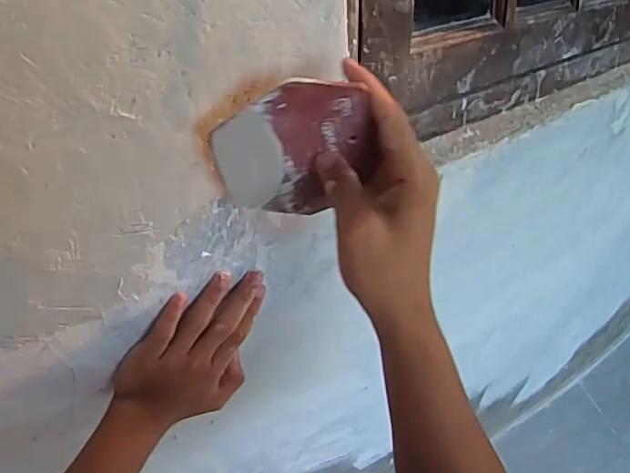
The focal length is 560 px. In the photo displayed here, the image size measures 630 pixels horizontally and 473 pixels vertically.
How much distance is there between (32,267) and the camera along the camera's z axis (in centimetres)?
33.7

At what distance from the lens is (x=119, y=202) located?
1.116 ft

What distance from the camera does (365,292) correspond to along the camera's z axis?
325mm

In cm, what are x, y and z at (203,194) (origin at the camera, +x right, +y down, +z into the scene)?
(-7.5, -2.8, 37.1)

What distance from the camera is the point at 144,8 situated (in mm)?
269

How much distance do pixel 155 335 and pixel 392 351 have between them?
0.195m

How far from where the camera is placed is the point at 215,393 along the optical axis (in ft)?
1.575

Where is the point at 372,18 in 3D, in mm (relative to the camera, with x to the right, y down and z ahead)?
(51, -157, 396)

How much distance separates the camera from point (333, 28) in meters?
0.342

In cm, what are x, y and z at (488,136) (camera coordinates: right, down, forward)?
(17.6, -8.9, 52.7)

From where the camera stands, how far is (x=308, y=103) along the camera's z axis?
315mm

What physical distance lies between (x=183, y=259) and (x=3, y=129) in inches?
6.69

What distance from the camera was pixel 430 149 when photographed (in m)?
0.505

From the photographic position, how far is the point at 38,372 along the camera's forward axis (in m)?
0.409
